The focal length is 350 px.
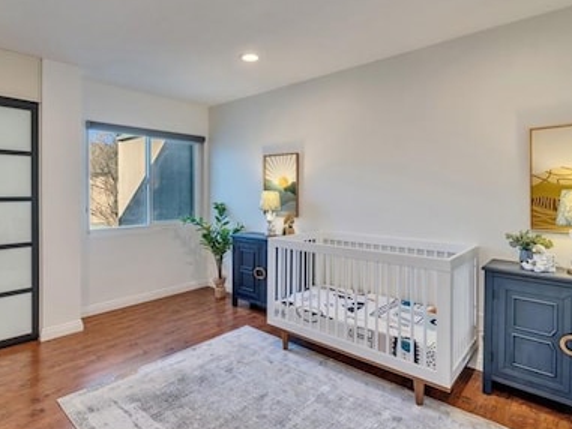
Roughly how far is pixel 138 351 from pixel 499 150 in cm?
326

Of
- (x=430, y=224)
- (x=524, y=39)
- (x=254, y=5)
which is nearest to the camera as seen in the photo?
(x=254, y=5)

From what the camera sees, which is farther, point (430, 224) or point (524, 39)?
point (430, 224)

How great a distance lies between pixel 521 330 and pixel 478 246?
658 mm

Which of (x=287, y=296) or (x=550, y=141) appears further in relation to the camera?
(x=287, y=296)

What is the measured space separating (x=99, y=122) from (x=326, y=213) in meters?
2.68

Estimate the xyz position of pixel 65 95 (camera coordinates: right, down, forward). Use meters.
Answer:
(-2.10, -1.14, 3.10)

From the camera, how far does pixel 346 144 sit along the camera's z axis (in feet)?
11.6

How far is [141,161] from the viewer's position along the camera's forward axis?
4236mm

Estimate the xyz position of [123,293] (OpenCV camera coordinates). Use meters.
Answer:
(-1.93, 0.91, 4.08)

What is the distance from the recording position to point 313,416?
2244 mm

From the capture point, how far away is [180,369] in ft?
8.86

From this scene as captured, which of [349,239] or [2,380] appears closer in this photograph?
[2,380]

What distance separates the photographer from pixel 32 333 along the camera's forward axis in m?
3.10

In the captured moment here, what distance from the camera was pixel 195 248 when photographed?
4843 mm

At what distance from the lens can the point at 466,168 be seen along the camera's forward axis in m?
2.88

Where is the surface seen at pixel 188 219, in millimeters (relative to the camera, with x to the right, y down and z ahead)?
(-1277, 47, 4455)

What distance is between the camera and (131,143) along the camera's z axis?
414 centimetres

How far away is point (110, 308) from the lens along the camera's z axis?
392 cm

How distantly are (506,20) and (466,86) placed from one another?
490 mm

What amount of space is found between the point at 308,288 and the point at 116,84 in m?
3.04

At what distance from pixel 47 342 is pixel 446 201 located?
3.66m

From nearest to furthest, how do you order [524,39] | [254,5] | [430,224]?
[254,5]
[524,39]
[430,224]
